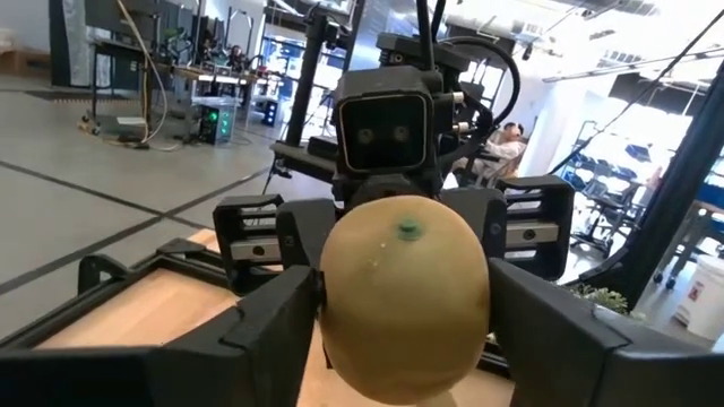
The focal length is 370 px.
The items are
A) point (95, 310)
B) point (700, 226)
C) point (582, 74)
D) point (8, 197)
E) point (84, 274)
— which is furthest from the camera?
point (582, 74)

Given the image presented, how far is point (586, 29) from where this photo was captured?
4496 millimetres

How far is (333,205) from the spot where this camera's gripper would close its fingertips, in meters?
0.08

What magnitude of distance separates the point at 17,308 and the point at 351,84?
207.6 cm

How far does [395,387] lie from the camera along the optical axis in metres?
0.10

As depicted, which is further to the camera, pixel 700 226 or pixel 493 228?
pixel 700 226

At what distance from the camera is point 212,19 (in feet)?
15.87

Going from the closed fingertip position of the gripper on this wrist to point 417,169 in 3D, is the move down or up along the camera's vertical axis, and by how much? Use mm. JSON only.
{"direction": "up", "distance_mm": 40}

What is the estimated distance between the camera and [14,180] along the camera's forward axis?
8.412ft

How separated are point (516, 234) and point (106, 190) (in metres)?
3.31

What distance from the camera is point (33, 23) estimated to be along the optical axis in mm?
4690

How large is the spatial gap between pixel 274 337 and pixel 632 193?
5.58 m

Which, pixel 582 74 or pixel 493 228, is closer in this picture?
pixel 493 228

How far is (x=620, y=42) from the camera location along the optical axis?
4.38 metres

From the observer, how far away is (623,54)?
4420 mm

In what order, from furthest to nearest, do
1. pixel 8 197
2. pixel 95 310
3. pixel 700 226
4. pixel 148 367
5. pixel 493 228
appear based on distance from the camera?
1. pixel 700 226
2. pixel 8 197
3. pixel 95 310
4. pixel 493 228
5. pixel 148 367

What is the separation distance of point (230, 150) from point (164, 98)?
965 mm

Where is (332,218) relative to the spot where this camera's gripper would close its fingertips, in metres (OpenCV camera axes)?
(-0.026, -0.013, 0.068)

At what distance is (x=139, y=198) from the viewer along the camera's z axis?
280.4cm

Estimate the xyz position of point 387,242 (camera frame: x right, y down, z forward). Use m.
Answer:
(0.006, 0.009, 0.092)

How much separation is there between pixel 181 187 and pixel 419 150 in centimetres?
346.3

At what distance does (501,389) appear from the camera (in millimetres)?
571

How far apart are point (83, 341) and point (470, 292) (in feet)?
1.76

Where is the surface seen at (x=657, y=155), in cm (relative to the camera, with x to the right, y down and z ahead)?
(356.9, -63.1, 441.1)

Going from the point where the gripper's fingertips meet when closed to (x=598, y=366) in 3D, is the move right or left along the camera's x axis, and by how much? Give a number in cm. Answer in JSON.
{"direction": "right", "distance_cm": 2.8}

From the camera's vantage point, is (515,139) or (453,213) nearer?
(453,213)

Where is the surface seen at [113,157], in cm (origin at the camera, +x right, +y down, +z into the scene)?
(-240.0, -47.3, 346.4)
